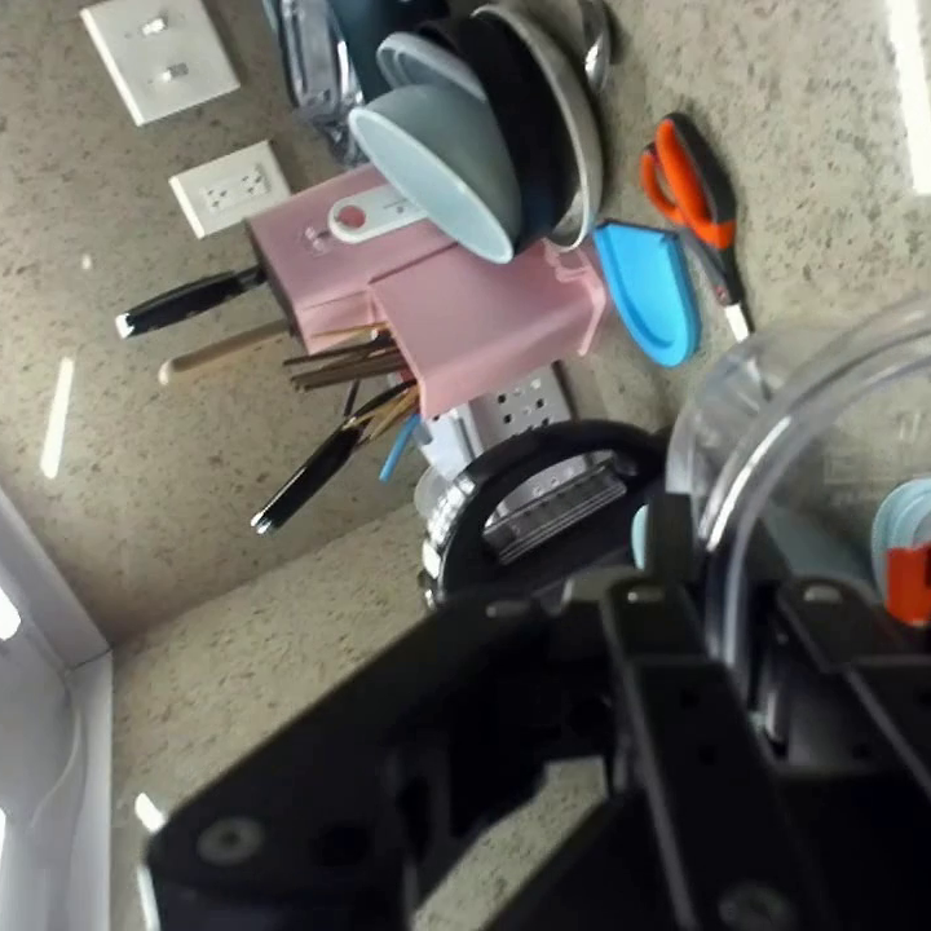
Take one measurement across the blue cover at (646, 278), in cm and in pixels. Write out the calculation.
Physical span: about 10.0 cm
Endpoints: (632, 225), (671, 366)
Span in pixels = sqrt((671 - 632)^2 + (366 - 225)^2) = 146 px
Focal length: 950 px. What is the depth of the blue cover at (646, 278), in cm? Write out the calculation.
Distance = focal length * physical span / span in pixels = 950 * 10.0 / 146 = 65.1 cm
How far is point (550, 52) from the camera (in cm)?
59.5
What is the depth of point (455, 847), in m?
0.110
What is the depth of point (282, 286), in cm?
72.7
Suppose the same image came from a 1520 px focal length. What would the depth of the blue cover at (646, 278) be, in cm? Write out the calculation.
Distance = focal length * physical span / span in pixels = 1520 * 10.0 / 146 = 104.1 cm
